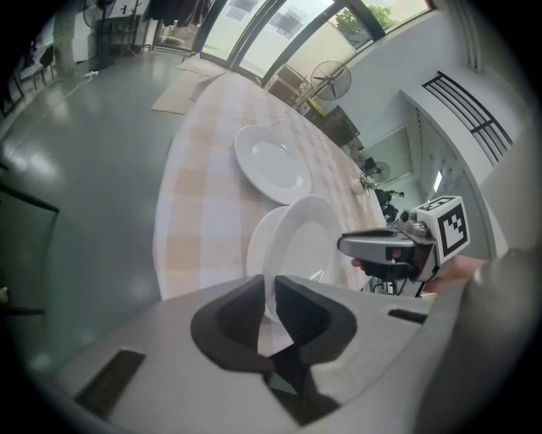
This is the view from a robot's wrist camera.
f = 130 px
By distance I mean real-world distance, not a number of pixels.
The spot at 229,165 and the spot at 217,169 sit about 0.7 inches from each other.
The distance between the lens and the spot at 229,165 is 6.1 inches.
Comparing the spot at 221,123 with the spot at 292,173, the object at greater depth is the spot at 292,173.
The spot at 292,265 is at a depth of 5.1 inches.
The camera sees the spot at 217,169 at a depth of 5.6 inches.
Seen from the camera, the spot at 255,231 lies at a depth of 5.3 inches.
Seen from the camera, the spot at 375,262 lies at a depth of 5.4 inches.
